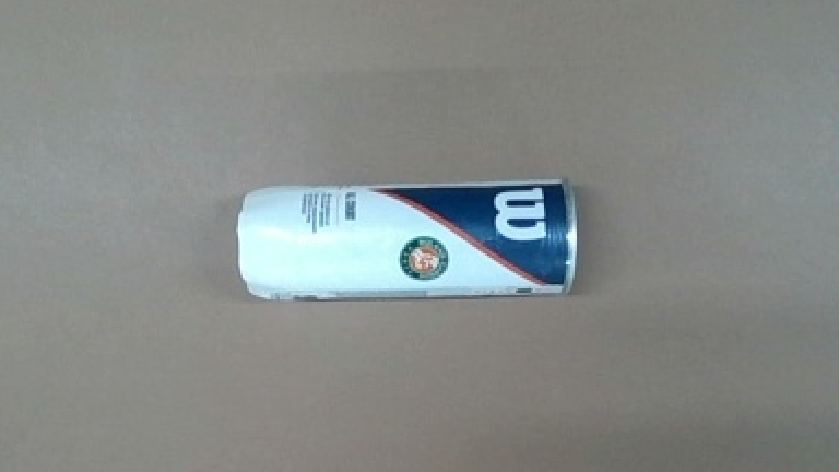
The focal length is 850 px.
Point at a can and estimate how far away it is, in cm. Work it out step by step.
Pixel: (483, 237)
Endpoints: (238, 244), (575, 236)
Span in the image = √((575 - 238)² + (244 - 236)²) = 337 px
True span ≈ 20.8 cm
Distance from the camera = focal length × true span / span in the image = 850 × 20.8 / 337 = 52.5 cm
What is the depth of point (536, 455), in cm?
60.7
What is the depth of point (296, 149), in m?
0.593
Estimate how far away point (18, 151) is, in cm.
60.1
